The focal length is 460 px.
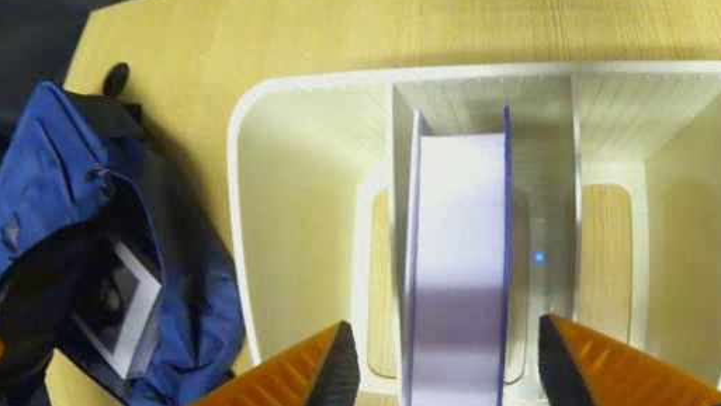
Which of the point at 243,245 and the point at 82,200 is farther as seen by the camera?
the point at 82,200

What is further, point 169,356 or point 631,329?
point 169,356

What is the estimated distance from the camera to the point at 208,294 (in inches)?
16.77

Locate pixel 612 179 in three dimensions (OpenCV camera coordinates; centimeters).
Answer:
(19.3, -1.6, 30.6)

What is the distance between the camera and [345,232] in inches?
14.91

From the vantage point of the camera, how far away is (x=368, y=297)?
15.35 inches

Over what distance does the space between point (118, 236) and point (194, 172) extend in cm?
12.0

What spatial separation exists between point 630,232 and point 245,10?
0.470 m

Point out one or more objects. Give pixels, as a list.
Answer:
- book [453,297]

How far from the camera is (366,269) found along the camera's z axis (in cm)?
39.2

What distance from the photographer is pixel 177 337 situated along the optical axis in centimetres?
39.8

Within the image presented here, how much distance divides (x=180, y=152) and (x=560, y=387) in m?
0.467

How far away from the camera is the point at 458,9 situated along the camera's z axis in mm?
374

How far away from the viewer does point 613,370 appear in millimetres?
98

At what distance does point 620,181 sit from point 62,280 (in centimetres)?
53.7

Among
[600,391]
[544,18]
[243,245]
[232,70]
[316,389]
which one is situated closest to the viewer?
[600,391]

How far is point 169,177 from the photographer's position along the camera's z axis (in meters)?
0.443

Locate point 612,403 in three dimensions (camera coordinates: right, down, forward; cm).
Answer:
(5.5, 5.7, 8.3)
